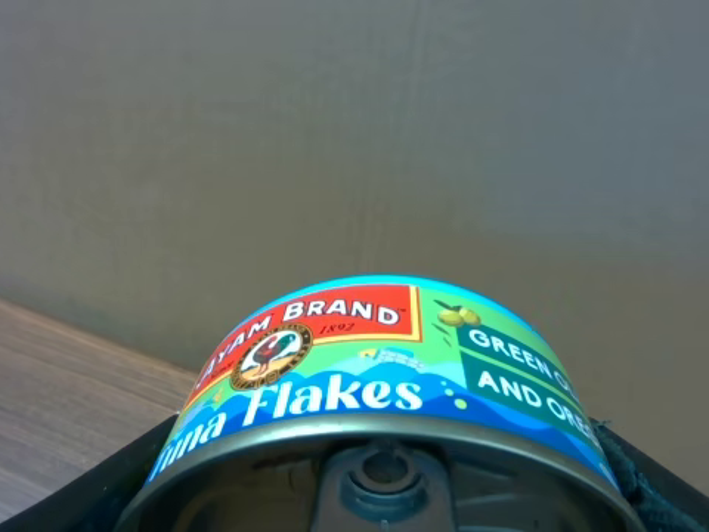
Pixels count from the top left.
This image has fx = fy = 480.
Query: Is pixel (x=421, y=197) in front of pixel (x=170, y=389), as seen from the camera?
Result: yes
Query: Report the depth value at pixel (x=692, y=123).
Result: around 7 in
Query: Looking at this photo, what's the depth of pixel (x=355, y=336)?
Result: around 3 in
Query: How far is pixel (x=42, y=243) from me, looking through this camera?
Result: around 14 in
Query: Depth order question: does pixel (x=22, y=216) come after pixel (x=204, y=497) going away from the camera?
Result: yes
